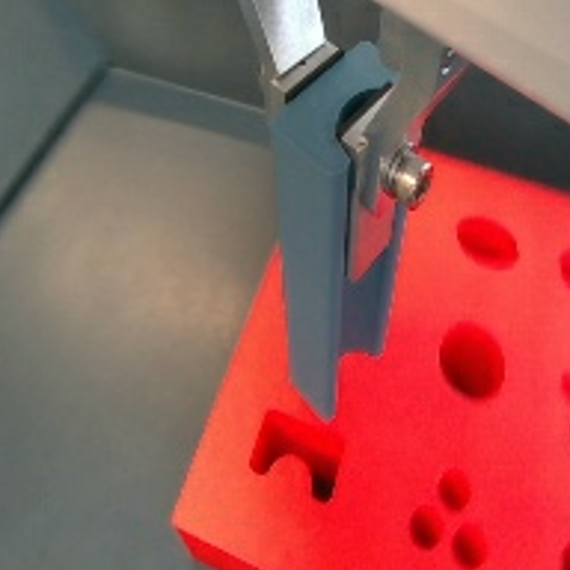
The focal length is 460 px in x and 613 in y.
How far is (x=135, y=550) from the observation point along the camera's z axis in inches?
9.97

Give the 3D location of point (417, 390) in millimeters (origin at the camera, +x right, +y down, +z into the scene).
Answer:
(69, 42, 238)

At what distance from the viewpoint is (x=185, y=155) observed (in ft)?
1.308

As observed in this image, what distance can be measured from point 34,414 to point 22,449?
18 millimetres

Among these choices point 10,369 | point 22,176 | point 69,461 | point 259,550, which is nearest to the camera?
point 259,550

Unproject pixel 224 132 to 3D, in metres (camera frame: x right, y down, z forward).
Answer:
(-0.052, -0.099, 0.412)

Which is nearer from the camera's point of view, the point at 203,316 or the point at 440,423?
the point at 440,423

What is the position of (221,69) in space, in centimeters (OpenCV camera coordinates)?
(-5.5, -14.1, 41.8)

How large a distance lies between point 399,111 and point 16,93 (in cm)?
38.9

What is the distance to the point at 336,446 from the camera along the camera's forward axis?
0.233 m

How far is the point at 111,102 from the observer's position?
433mm

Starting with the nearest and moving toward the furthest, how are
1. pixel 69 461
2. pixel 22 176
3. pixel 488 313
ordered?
pixel 488 313
pixel 69 461
pixel 22 176

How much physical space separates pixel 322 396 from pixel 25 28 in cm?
37.4

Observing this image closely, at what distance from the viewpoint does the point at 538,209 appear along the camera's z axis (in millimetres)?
294

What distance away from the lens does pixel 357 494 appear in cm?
21.4

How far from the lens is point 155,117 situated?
1.387 ft

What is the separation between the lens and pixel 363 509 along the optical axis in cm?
21.1

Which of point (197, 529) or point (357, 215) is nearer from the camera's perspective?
point (357, 215)

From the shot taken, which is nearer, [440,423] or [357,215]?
[357,215]

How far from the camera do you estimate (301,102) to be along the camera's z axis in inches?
5.08

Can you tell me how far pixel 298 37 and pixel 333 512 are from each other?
15.5 centimetres

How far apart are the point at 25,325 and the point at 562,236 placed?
0.358 metres

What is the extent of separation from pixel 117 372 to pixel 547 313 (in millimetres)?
266
